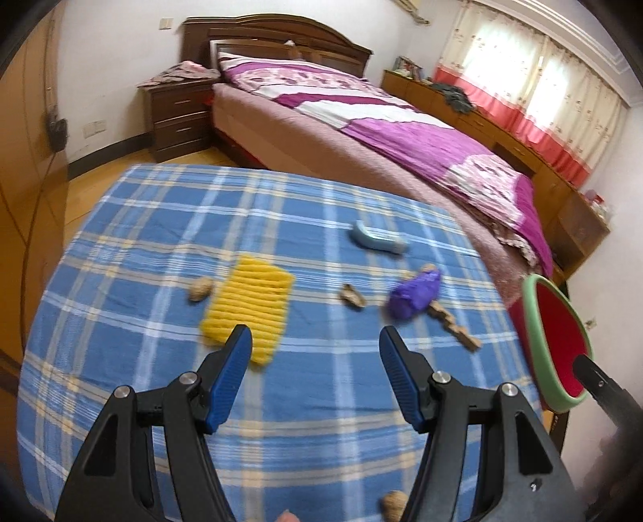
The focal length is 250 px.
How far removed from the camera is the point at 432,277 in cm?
23.6

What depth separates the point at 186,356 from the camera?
154mm

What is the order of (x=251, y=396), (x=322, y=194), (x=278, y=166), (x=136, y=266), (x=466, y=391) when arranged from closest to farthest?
1. (x=466, y=391)
2. (x=251, y=396)
3. (x=136, y=266)
4. (x=322, y=194)
5. (x=278, y=166)

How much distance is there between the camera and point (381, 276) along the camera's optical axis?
25.7cm

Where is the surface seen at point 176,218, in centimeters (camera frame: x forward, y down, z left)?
(23.8, -5.2, 15.7)

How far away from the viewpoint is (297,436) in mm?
139

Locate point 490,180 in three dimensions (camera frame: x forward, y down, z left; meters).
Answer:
(0.862, -0.380, -0.768)

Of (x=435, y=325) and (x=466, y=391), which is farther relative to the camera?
(x=435, y=325)

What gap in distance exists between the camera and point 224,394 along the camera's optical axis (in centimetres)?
7.7

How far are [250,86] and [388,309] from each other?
1478mm

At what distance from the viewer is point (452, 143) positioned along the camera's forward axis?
113.4cm

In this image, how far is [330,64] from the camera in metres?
1.83

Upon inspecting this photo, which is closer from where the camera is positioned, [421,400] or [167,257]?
[421,400]

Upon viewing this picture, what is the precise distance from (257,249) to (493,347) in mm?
290

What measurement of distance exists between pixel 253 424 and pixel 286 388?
3.7 centimetres

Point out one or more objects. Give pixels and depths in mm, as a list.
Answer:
- notched wooden strip (454,327): 228 mm
- crumpled purple wrapper (414,293): 213 mm
- peanut shell fragment (351,296): 223 mm
- yellow ribbed foam sleeve (249,301): 181 mm

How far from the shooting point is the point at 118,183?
0.25m

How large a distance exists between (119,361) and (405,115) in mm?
1805
